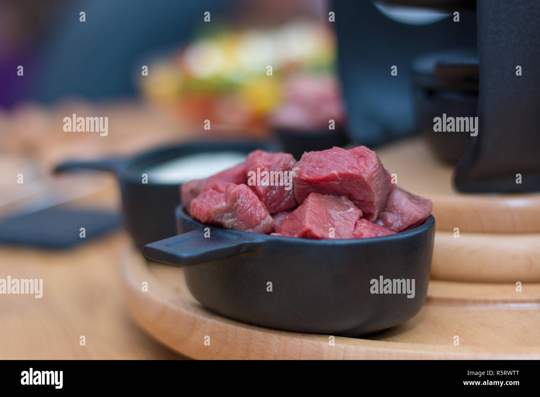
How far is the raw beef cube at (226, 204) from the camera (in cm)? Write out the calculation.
Endpoints: (189, 207), (275, 224)
True size ≈ 3.2 cm
Size in pixels = √((275 − 189)² + (224 − 207)²) = 88 px
Focal length ≈ 910 px
Depth = focal length × true size / size in pixels = 910 × 3.2 / 88 = 33.1 cm
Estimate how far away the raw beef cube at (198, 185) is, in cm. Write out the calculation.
Endpoints: (181, 200), (245, 166)
True size ≈ 2.9 cm
Size in pixels = √((245 − 181)² + (200 − 166)²) = 72 px
Depth = focal length × true size / size in pixels = 910 × 2.9 / 72 = 36.7 cm
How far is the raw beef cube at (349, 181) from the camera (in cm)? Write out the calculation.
Endpoints: (293, 183), (392, 184)
True size ≈ 3.6 cm
Size in pixels = √((392 − 293)² + (184 − 183)²) = 99 px
Depth = focal length × true size / size in pixels = 910 × 3.6 / 99 = 33.1 cm
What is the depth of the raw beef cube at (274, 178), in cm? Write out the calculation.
Endpoints: (271, 152), (271, 214)
True size ≈ 2.3 cm
Size in pixels = 214 − 152 = 62 px
Depth = focal length × true size / size in pixels = 910 × 2.3 / 62 = 33.8 cm
